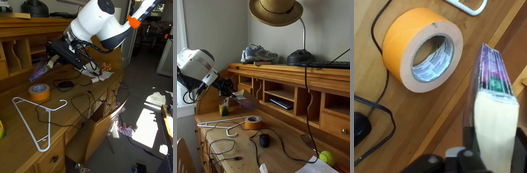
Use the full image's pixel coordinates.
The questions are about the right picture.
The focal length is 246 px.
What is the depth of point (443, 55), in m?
0.406
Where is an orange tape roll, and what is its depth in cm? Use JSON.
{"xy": [409, 39], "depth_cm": 32.2}
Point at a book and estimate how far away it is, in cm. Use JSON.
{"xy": [496, 117], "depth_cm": 16.5}
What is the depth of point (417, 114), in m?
0.511
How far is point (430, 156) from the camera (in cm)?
12.1
